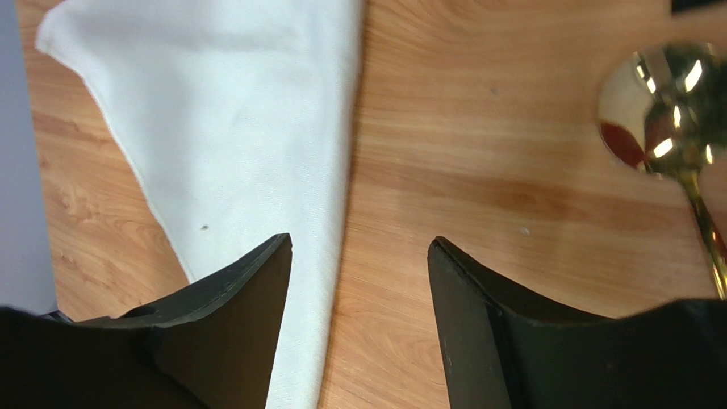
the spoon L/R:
Right.
